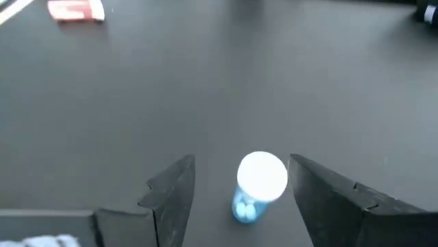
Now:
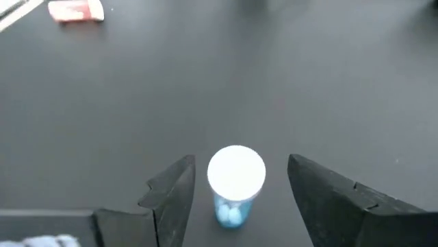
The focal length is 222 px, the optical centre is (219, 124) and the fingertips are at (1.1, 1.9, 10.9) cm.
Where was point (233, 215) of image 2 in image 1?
[249, 211]
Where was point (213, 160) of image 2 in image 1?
[242, 164]
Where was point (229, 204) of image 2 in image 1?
[245, 201]
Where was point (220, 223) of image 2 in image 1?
[238, 218]
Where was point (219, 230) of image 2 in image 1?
[234, 226]
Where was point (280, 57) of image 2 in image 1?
[278, 61]
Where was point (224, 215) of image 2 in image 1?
[241, 211]
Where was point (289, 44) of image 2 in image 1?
[285, 47]
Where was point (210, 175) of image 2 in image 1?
[240, 178]
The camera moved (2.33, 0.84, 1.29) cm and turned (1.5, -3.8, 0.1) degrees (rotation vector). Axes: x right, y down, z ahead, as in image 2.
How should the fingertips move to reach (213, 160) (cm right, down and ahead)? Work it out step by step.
Match in image 1: (242, 164)
Lens distortion: small
Corrected for the turn = (242, 164) rotated by (-1.5, 3.8, -0.1) degrees = (257, 170)
Shift in x = 257 - 213 = 44 px
Pixels from centre = 257 - 219 = 38 px
Depth = (focal length * move right - pixels from centre * move ahead) / shift = (222 * 2.33 - 38 * 1.29) / 44 = (517.26 - 49.02) / 44 = 468.24 / 44 = 10.6 cm
Right of the camera = (x - centre x) * depth / focal length = (213 - 219) * 10.6 / 222 = -0.3 cm
Down from the camera = (y - centre y) * depth / focal length = (160 - 124) * 10.6 / 222 = 1.7 cm
From the fingertips = (right, down, depth) - fingertips = (-0.3, 1.7, 10.6) - (1.1, 1.9, 10.9) = (-1.4, -0.2, -0.3) cm
Between the fingers? yes
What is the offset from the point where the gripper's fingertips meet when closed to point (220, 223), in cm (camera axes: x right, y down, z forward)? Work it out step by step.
Match in image 1: (238, 218)
Lens distortion: small
Corrected for the turn = (238, 218) rotated by (-1.5, 3.8, -0.1) degrees = (253, 226)
Shift in x = 253 - 220 = 33 px
Pixels from centre = 253 - 219 = 34 px
Depth = (focal length * move right - pixels from centre * move ahead) / shift = (222 * 2.33 - 34 * 1.29) / 33 = (517.26 - 43.86) / 33 = 473.4 / 33 = 14.3 cm
Right of the camera = (x - centre x) * depth / focal length = (220 - 219) * 14.3 / 222 = 0.1 cm
Down from the camera = (y - centre y) * depth / focal length = (223 - 124) * 14.3 / 222 = 6.4 cm
From the fingertips = (right, down, depth) - fingertips = (0.1, 6.4, 14.3) - (1.1, 1.9, 10.9) = (-1.0, 4.5, 3.4) cm
Between the fingers? no
